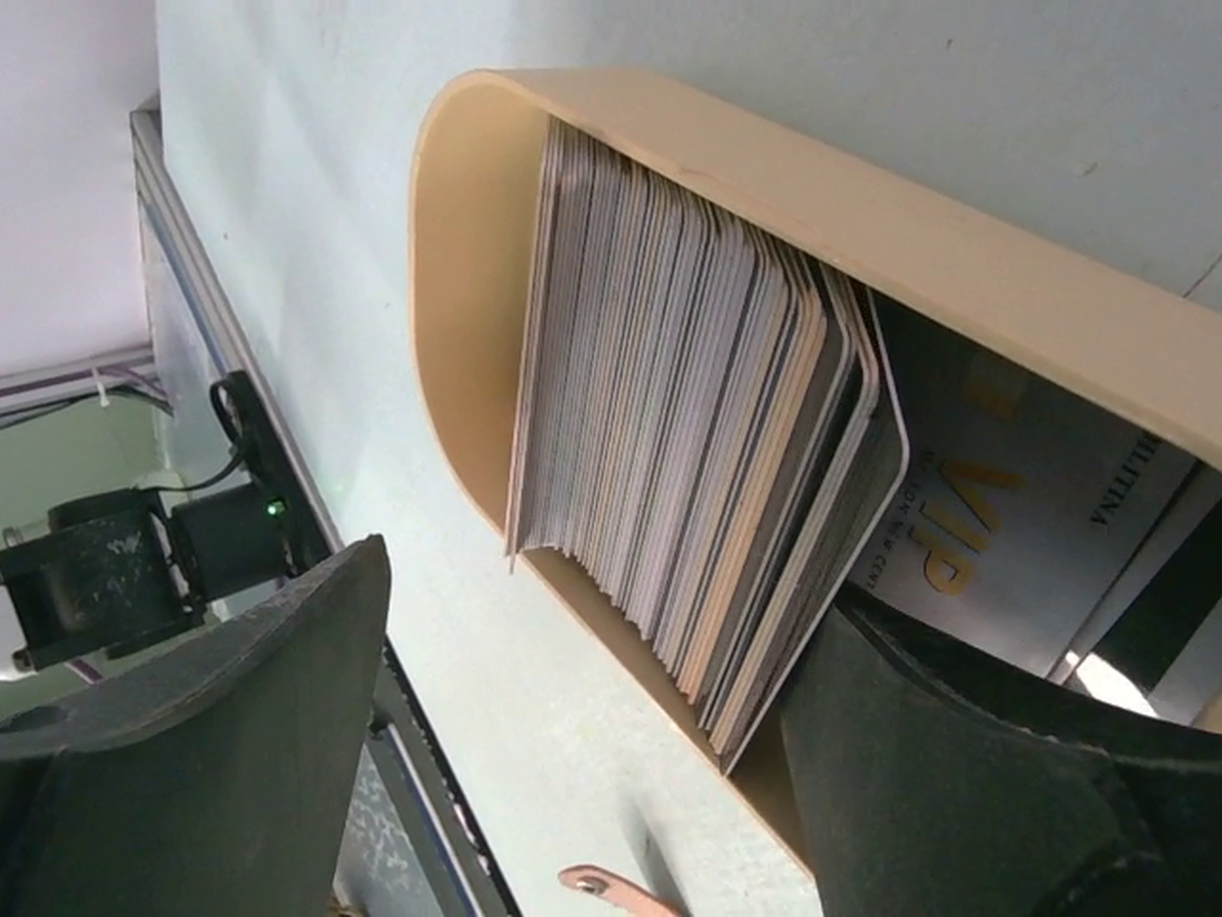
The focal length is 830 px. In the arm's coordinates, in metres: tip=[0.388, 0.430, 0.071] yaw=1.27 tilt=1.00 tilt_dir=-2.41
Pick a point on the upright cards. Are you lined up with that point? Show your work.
Upright cards: pixel (684, 423)
Going straight down, the gripper lands at: (637, 526)
Offset right in the picture ≈ 0.010 m
Offset up in the picture ≈ 0.024 m
Picture right, in the arm's axes = (cos(yaw), sin(yaw)) = (cos(1.27), sin(1.27)) = (0.296, 0.955)
Picture up, in the arm's axes = (-sin(yaw), cos(yaw)) = (-0.955, 0.296)
Move = offset right × picture right + offset up × picture up = 0.010 × (0.296, 0.955) + 0.024 × (-0.955, 0.296) = (-0.020, 0.017) m
New position = tip + move = (0.388, 0.430) + (-0.020, 0.017) = (0.368, 0.447) m
Length of the move = √((-0.020)² + 0.017²) = 0.026 m
Lined up (within 0.02 m)? 0.026 ≥ 0.02, so no
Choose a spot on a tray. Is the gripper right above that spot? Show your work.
Tray: pixel (1009, 268)
Going straight down, the gripper lands at: (637, 526)
Offset right in the picture ≈ 0.051 m
Offset up in the picture ≈ 0.057 m
Picture right, in the arm's axes = (cos(yaw), sin(yaw)) = (cos(1.27), sin(1.27)) = (0.296, 0.955)
Picture up, in the arm's axes = (-sin(yaw), cos(yaw)) = (-0.955, 0.296)
Move = offset right × picture right + offset up × picture up = 0.051 × (0.296, 0.955) + 0.057 × (-0.955, 0.296) = (-0.039, 0.066) m
New position = tip + move = (0.388, 0.430) + (-0.039, 0.066) = (0.349, 0.496) m
Length of the move = √((-0.039)² + 0.066²) = 0.077 m
Lined up (within 0.02 m)? 0.077 ≥ 0.02, so no
